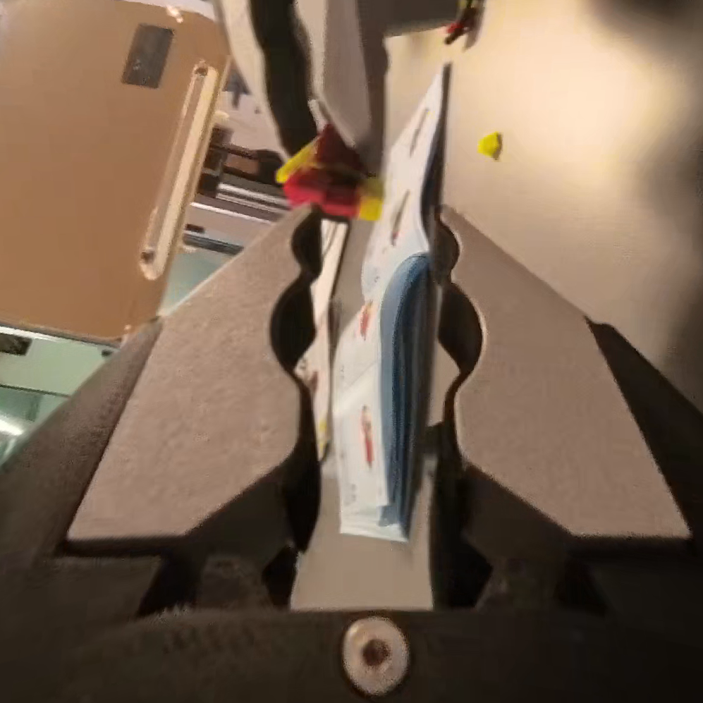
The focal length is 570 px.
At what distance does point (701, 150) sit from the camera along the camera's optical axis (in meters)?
0.124

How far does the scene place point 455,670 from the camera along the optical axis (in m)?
0.054

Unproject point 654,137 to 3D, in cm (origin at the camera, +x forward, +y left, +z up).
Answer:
(14.0, -8.2, 5.8)

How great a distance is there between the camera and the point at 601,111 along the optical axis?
0.164 meters

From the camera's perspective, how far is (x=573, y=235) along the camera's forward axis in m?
0.169

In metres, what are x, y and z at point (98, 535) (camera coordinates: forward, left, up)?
(0.069, 0.028, -0.019)

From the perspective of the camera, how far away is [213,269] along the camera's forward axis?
14.881ft

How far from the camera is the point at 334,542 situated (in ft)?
1.159

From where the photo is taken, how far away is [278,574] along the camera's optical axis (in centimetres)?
46.1

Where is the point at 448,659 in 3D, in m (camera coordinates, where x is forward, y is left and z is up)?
(0.054, -0.009, -0.026)

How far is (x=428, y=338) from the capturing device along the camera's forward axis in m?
0.272

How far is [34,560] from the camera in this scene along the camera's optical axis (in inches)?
2.65
